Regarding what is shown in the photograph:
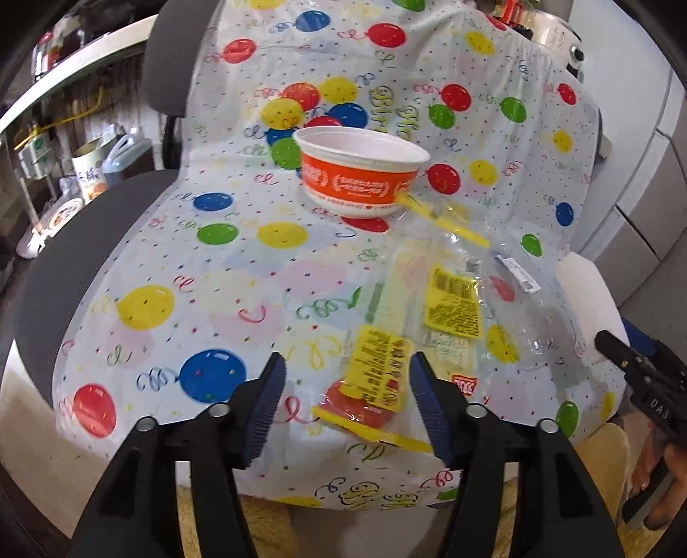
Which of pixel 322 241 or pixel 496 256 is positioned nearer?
pixel 322 241

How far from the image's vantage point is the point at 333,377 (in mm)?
157

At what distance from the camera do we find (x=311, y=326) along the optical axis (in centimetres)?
17.8

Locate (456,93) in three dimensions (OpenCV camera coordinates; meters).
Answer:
(0.150, -0.271, 0.260)

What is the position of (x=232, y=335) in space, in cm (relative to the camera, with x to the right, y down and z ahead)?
(-7.6, 2.9, 16.5)

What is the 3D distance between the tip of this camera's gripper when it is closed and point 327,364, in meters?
0.035

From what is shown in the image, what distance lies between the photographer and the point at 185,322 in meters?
0.164

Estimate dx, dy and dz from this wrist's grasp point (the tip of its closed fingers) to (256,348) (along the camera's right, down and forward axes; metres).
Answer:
(-0.058, 0.001, 0.032)

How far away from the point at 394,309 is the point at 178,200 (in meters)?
0.277

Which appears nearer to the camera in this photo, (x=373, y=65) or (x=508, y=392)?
(x=508, y=392)

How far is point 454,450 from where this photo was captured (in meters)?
0.062

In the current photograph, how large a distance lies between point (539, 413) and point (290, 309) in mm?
233

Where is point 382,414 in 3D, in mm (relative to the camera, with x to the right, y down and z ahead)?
(22, 72, 143)

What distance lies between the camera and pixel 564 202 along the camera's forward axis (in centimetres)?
33.6

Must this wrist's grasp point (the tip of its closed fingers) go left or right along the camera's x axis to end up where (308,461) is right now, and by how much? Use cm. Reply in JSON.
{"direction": "left", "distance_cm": 2.1}

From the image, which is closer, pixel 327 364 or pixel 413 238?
pixel 327 364

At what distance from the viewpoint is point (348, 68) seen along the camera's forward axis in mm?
237

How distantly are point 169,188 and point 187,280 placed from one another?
0.185m

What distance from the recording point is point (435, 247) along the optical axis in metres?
0.260

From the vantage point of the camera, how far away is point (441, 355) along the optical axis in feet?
0.589

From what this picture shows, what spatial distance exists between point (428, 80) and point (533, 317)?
0.323 metres

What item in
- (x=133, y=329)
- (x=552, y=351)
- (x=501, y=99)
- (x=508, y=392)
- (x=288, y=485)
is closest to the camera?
(x=288, y=485)

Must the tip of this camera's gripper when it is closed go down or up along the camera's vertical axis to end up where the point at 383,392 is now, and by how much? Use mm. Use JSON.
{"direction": "down", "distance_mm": 20}

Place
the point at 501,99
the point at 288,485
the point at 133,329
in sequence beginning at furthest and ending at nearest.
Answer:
the point at 501,99 → the point at 133,329 → the point at 288,485

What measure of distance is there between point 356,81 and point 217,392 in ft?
1.150

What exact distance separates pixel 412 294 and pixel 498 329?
95mm

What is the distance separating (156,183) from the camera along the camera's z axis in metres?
0.275
